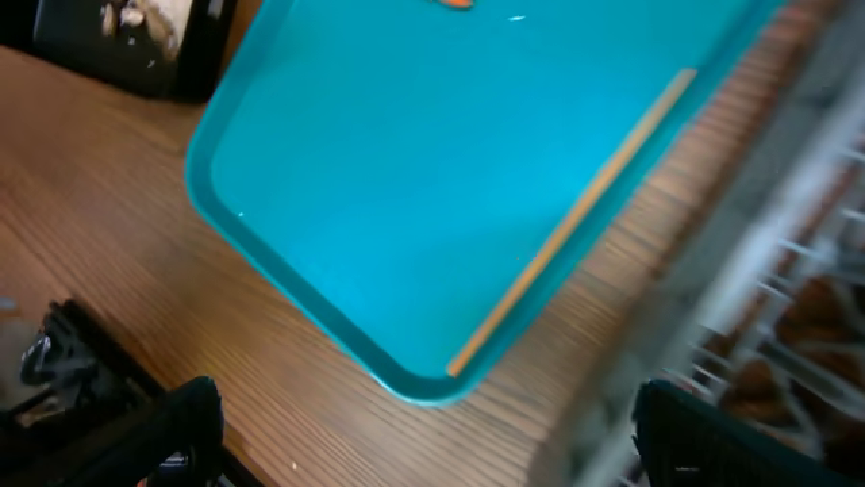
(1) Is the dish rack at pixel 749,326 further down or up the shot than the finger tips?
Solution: up
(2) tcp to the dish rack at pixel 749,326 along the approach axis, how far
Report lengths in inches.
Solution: 4.9 inches
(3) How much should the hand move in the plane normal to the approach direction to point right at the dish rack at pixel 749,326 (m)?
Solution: 0.174 meters to the right, 0.069 meters down
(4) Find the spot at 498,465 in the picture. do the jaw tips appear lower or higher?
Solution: higher
